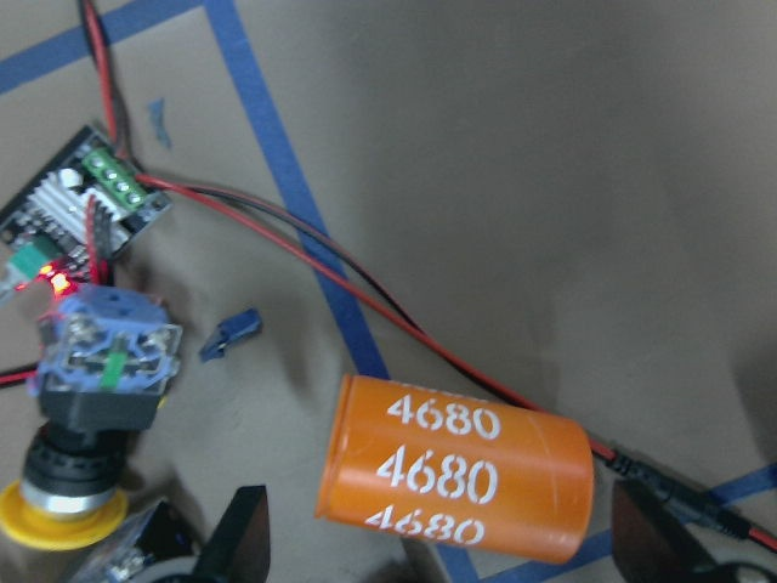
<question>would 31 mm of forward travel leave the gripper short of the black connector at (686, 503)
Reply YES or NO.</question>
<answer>YES.</answer>
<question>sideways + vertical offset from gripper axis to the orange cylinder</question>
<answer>In the wrist camera view, aligning the jaws with the orange cylinder takes a move of 2 mm left and 7 mm up.</answer>
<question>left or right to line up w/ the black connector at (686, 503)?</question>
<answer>To reach the black connector at (686, 503), the hand has to go right.</answer>
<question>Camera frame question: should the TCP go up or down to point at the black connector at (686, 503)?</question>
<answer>Pointing the TCP at the black connector at (686, 503) means moving it in the image down.</answer>
